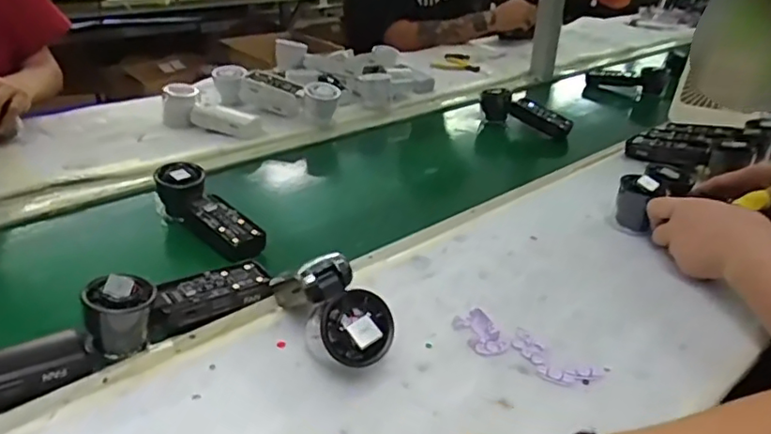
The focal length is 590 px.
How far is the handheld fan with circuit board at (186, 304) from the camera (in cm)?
52.9
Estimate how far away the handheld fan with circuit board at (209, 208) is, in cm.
66.8
